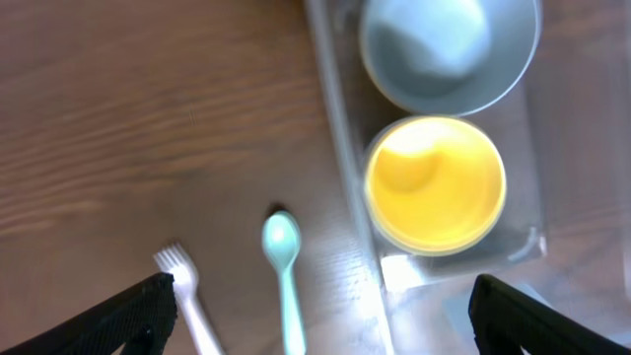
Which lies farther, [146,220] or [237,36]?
[146,220]

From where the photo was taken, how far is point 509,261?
1.046 ft

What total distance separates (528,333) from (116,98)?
355 mm

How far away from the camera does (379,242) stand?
0.320m

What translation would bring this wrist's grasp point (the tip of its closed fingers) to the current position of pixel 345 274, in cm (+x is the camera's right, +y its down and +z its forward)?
(2.9, 6.5, 23.2)

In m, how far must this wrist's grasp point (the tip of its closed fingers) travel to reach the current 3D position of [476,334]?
0.046

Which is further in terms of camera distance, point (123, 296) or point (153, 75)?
point (153, 75)

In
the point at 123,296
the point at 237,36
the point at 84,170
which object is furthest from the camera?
the point at 84,170

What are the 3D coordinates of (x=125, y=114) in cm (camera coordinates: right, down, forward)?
(-18.6, -6.1, 30.8)

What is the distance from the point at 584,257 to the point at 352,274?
9.11 inches

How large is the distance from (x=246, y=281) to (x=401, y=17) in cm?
29.0

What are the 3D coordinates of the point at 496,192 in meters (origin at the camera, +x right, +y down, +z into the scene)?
(0.103, 0.008, 0.184)

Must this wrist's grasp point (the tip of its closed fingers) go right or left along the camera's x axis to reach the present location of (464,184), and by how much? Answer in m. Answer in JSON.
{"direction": "right", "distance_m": 0.099}

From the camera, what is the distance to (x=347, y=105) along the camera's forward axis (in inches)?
11.81

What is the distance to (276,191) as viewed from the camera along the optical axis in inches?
12.42

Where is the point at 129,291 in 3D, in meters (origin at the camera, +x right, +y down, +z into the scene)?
(-0.047, 0.028, 0.080)

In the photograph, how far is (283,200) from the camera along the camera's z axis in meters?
0.317

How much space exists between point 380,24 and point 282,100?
0.355 feet

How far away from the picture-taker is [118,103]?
1.005 ft

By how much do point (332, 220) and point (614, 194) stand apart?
0.894ft

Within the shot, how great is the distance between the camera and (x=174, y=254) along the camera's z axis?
1.081 ft

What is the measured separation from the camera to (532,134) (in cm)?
29.8

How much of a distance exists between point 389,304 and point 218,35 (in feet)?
1.024

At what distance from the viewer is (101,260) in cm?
33.4

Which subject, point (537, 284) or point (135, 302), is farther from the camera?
point (537, 284)

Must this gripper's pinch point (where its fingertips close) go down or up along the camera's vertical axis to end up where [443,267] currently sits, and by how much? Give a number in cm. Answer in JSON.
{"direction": "down", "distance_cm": 5.7}

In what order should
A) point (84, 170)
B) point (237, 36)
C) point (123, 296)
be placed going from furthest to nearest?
point (84, 170) > point (237, 36) > point (123, 296)
